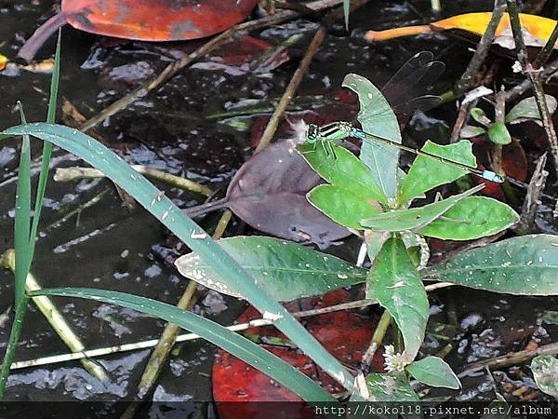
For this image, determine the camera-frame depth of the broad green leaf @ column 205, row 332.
About 151 mm.
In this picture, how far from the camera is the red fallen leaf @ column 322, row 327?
About 187 mm.
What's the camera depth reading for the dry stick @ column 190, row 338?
About 185 mm.
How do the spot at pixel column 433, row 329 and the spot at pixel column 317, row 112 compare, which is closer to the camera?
The spot at pixel column 433, row 329.
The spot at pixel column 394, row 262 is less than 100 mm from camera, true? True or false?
False.
